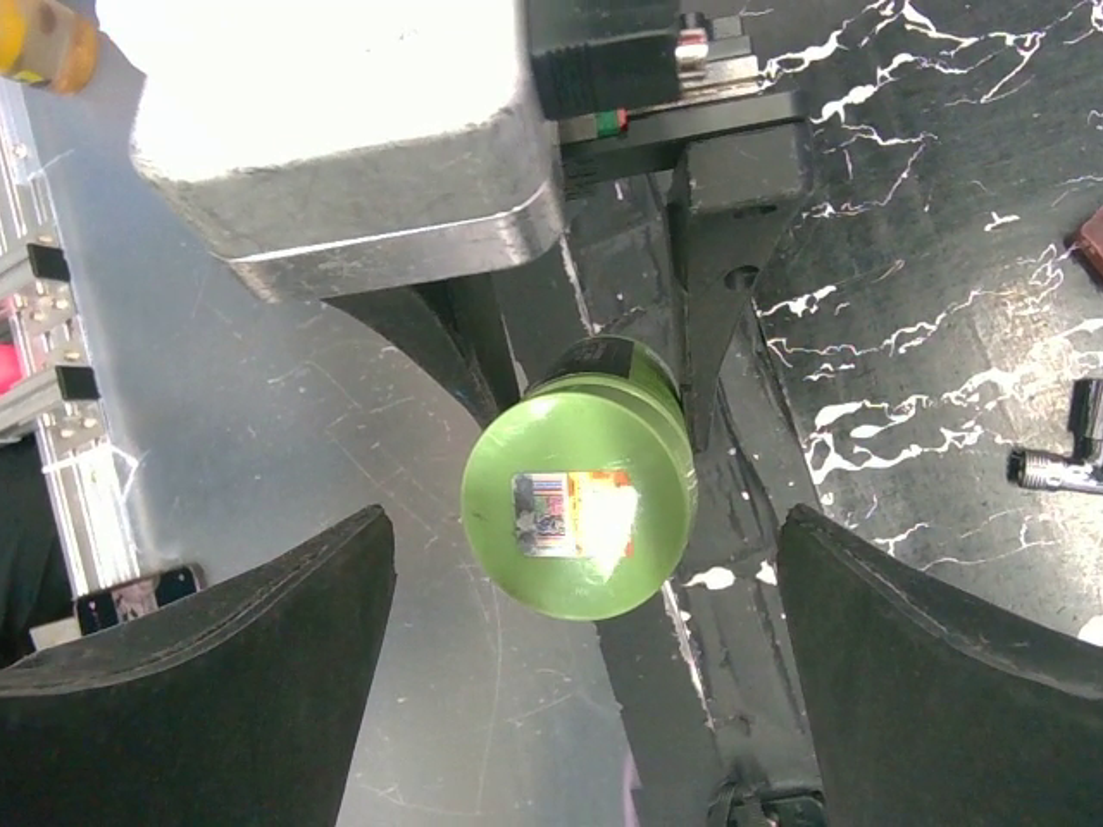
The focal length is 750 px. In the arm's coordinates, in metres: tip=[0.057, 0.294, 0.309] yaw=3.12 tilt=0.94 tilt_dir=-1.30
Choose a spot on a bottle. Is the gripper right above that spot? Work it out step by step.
Bottle: pixel (579, 466)
Where the gripper would land: (597, 512)
Error right in the picture ≈ -0.003 m
Error up in the picture ≈ 0.010 m
Picture right, in the arm's axes = (cos(yaw), sin(yaw)) = (cos(3.12), sin(3.12)) = (-1.000, 0.022)
Picture up, in the arm's axes = (-sin(yaw), cos(yaw)) = (-0.022, -1.000)
Move = error right × picture right + error up × picture up = -0.003 × (-1.000, 0.022) + 0.010 × (-0.022, -1.000) = (0.003, -0.010) m
Goal = tip + move = (0.057, 0.294) + (0.003, -0.010) = (0.060, 0.284) m
Distance to move = √(0.003² + (-0.010)²) = 0.010 m
Lined up (within 0.02 m)? 0.010 < 0.02, so yes
